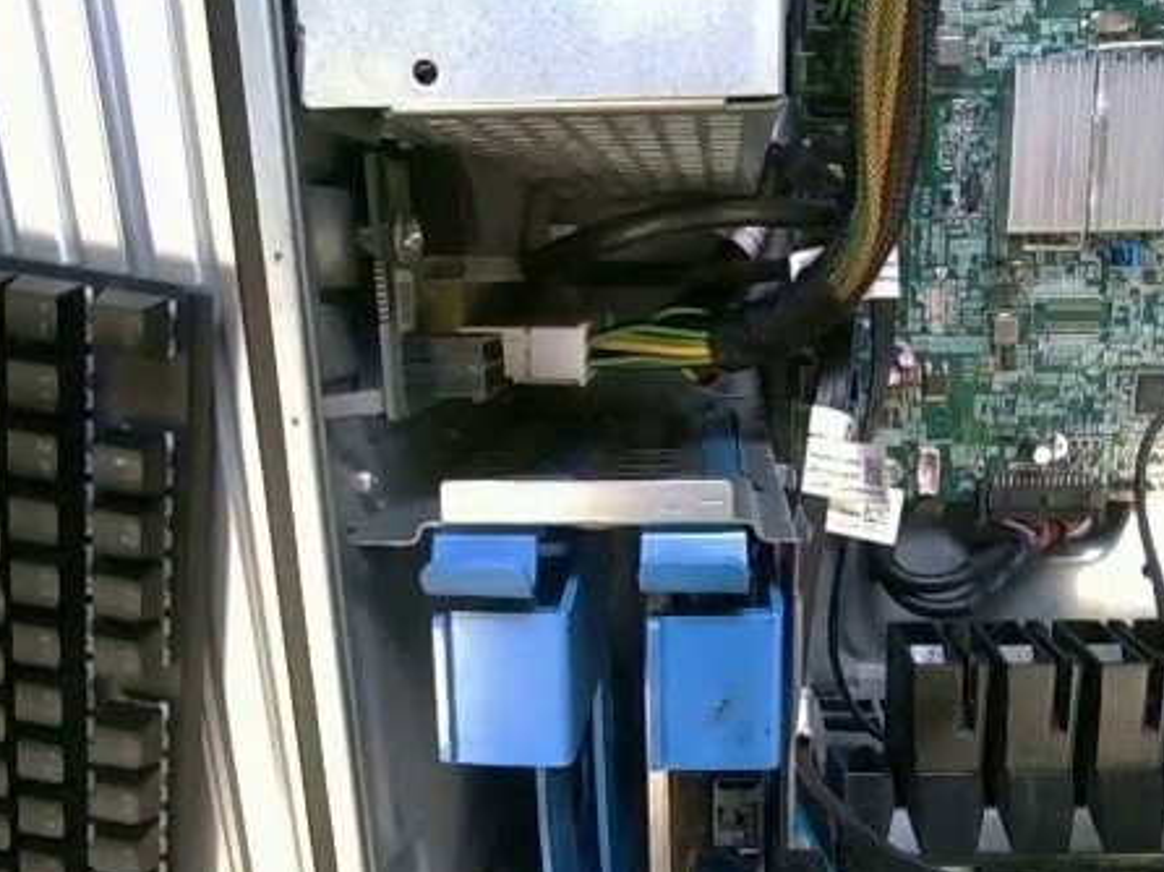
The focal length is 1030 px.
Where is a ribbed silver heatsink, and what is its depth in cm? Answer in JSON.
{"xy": [1102, 121], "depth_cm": 25.7}
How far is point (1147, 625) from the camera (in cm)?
25.3
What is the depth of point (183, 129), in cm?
29.6
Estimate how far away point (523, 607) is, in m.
0.162
